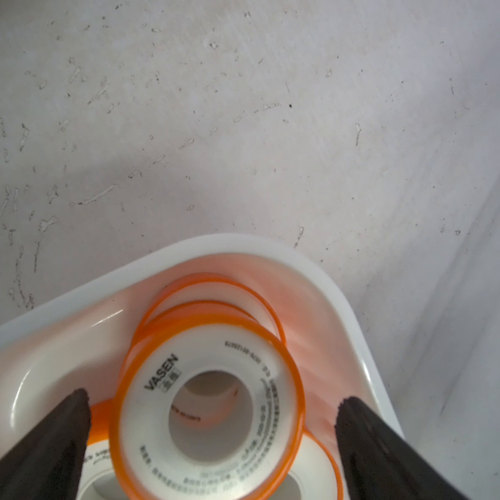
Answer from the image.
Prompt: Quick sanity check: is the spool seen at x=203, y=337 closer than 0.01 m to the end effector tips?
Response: no

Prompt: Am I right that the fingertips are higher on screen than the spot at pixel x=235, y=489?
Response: yes

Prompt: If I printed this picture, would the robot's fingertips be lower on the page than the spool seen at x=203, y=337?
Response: yes

